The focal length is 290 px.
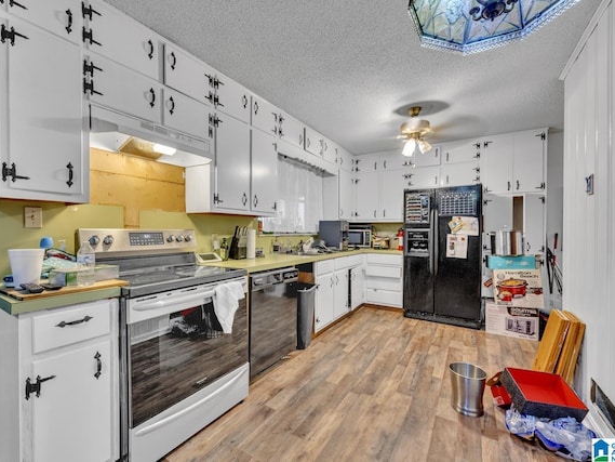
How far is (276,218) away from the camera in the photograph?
3.75 meters

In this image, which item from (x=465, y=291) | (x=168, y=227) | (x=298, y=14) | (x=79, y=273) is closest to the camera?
(x=79, y=273)

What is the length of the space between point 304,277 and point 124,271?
1673 mm

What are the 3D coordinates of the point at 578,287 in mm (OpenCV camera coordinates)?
(1967, 407, 2105)

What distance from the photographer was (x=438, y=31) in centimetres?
146

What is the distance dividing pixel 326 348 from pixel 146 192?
7.31 feet

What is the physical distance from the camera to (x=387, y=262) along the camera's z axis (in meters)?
4.35

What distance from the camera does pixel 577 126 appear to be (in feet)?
7.00

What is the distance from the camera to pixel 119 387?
1434 mm

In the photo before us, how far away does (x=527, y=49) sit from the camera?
211cm

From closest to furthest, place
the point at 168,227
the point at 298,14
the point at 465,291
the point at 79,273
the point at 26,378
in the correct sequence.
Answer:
1. the point at 26,378
2. the point at 79,273
3. the point at 298,14
4. the point at 168,227
5. the point at 465,291

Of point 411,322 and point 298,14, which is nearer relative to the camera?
point 298,14

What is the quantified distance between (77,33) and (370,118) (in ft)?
9.02

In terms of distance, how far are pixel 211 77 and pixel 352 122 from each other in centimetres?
182

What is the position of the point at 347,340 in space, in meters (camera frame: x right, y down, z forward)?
(0.45, 1.22, 3.25)

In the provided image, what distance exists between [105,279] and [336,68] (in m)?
2.26

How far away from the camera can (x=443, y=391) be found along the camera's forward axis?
2.23 metres

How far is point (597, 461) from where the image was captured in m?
1.38

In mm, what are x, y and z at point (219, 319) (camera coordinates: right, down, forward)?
(-570, 578, 1890)

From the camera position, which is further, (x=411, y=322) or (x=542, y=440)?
(x=411, y=322)

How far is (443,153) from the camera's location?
14.4ft

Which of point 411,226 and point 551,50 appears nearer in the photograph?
point 551,50

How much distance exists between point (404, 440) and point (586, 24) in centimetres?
282
